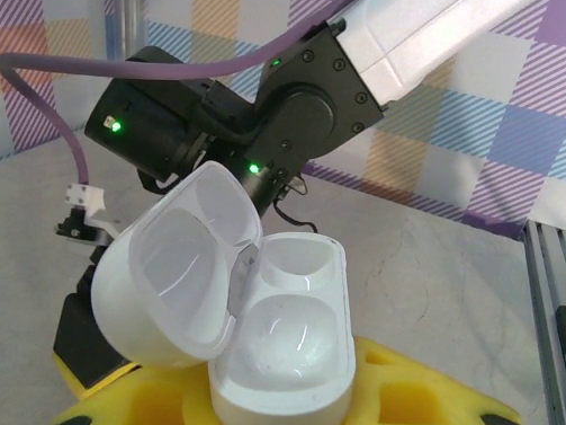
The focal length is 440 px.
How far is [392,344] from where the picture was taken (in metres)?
0.423

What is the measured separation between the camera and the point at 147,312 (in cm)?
5.3

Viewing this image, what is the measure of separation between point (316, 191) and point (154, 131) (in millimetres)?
424

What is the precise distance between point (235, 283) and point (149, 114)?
212 mm

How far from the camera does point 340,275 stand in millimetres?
81

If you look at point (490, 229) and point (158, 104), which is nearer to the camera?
point (158, 104)

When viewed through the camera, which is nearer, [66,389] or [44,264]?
[66,389]

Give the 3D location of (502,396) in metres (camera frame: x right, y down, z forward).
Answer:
(0.193, 0.161, 0.390)

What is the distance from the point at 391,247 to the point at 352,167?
23.0 centimetres

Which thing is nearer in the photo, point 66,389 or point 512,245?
point 66,389

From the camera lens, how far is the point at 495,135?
652 millimetres

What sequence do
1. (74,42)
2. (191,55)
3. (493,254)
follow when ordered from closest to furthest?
(493,254) < (74,42) < (191,55)

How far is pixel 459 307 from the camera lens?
485 mm

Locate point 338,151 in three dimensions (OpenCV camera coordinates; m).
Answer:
(0.094, -0.104, 0.756)

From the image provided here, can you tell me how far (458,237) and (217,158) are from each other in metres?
0.441

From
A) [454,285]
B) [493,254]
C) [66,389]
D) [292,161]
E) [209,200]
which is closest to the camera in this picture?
[209,200]

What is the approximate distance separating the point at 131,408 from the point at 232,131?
0.209m

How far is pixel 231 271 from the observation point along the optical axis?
0.250 ft

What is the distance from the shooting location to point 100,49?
761mm

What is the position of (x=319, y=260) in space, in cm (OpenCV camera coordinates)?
(0.7, 1.0, 9.0)

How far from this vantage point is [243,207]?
0.313 feet

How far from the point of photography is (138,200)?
0.573 m

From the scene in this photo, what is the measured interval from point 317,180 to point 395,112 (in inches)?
6.41
